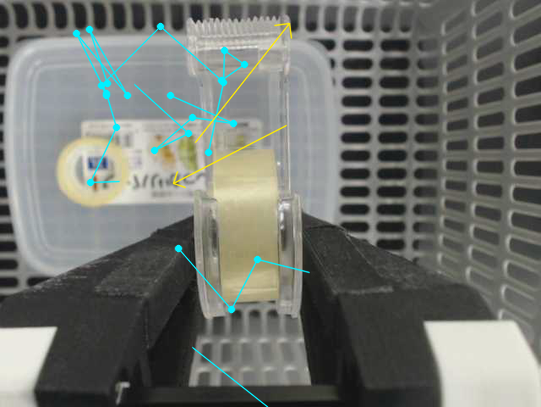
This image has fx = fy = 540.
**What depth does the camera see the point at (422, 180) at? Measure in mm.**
~438 mm.

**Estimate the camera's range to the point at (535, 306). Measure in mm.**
~318 mm.

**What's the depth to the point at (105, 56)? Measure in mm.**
~340 mm.

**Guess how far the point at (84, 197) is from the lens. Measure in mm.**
~339 mm.

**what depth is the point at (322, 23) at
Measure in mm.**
~423 mm.

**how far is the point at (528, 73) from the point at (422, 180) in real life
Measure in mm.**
~138 mm.

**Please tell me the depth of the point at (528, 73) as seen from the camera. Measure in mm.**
~316 mm.

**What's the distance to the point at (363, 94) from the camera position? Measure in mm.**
~435 mm.

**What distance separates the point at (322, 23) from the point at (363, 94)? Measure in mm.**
~66 mm.

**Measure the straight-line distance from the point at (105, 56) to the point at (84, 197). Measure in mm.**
~90 mm.

